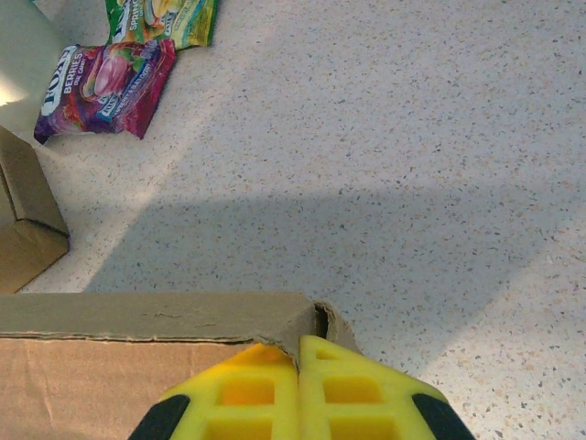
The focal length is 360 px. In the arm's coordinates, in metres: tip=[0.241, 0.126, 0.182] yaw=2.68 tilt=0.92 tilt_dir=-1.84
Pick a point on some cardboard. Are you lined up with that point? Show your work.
Cardboard: pixel (33, 229)
Spot straight below the gripper: (362, 377)
Error right in the image ≈ -0.286 m
Error up in the image ≈ 0.127 m
Image right, in the arm's axes = (cos(yaw), sin(yaw)) = (cos(2.68), sin(2.68)) = (-0.895, 0.445)
Image up, in the arm's axes = (-sin(yaw), cos(yaw)) = (-0.445, -0.895)
Move = error right × image right + error up × image up = -0.286 × (-0.895, 0.445) + 0.127 × (-0.445, -0.895) = (0.199, -0.241) m
Target = tip + move = (0.241, 0.126) + (0.199, -0.241) = (0.440, -0.115) m
Distance to move = √(0.199² + (-0.241)²) = 0.313 m
Lined up (within 0.02 m)? 0.313 ≥ 0.02, so no
